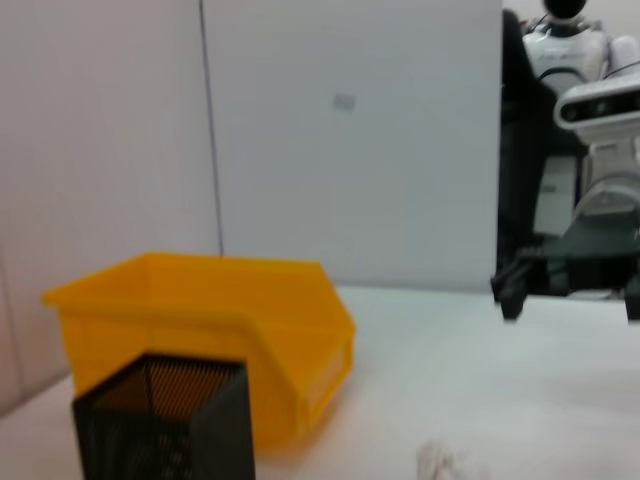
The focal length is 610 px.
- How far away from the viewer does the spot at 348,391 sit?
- I'd estimate 55.7 cm.
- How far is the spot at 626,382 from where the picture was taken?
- Somewhere near 55.5 cm.
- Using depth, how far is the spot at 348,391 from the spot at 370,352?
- I get 9.2 cm.
